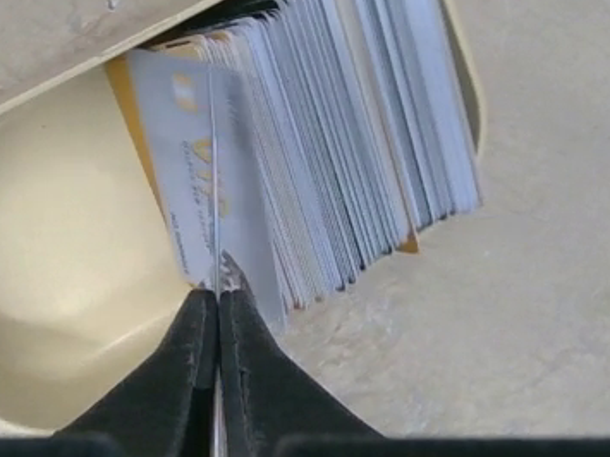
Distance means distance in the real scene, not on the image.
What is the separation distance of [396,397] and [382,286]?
5.1 centimetres

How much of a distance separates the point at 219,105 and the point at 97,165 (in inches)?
2.45

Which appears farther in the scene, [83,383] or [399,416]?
[399,416]

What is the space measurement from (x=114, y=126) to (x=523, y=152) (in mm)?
170

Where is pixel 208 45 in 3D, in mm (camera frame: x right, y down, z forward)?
(-27, -50, 202)

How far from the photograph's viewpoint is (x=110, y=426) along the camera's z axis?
0.08 meters

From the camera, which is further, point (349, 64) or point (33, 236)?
point (33, 236)

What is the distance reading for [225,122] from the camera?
0.684 ft

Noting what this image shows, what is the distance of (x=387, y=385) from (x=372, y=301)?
0.129 feet

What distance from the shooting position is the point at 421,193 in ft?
0.77

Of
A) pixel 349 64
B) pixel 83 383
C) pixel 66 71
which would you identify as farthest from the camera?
pixel 83 383

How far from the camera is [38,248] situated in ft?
0.80

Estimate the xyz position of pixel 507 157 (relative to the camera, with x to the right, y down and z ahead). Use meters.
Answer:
(0.082, -0.029, 0.316)

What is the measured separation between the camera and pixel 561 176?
33.0 cm

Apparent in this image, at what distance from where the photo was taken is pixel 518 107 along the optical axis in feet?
1.03

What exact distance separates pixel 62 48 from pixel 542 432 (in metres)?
0.27

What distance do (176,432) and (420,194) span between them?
166mm

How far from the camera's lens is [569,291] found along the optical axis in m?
0.35

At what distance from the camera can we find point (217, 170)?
214 millimetres

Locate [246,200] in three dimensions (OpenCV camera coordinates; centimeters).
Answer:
(-1.8, -0.8, 21.5)

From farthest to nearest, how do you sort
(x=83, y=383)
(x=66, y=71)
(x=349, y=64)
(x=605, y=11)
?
(x=605, y=11), (x=83, y=383), (x=66, y=71), (x=349, y=64)

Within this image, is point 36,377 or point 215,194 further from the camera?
point 36,377

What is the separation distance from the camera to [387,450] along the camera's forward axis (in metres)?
0.03
